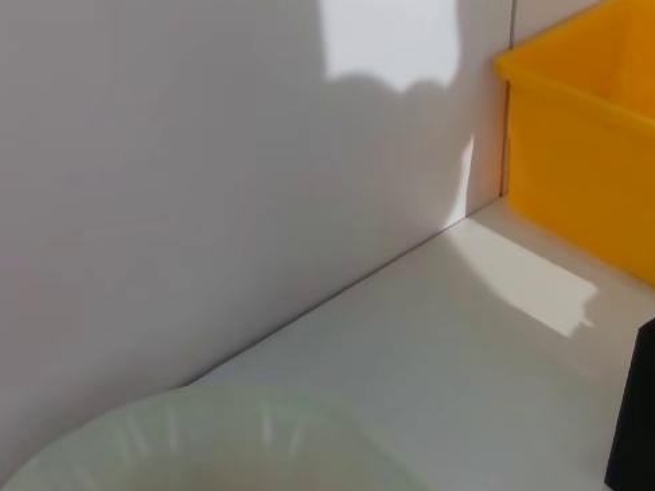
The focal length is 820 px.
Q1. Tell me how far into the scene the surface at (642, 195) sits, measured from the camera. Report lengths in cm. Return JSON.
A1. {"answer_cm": 47.4}

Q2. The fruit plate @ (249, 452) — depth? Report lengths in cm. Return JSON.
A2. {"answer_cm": 41.6}

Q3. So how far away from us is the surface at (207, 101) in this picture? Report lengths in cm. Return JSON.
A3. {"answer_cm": 39.4}

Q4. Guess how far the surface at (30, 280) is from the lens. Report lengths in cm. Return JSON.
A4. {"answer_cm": 37.9}

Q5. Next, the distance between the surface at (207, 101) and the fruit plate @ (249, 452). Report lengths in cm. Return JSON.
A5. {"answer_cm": 17.6}

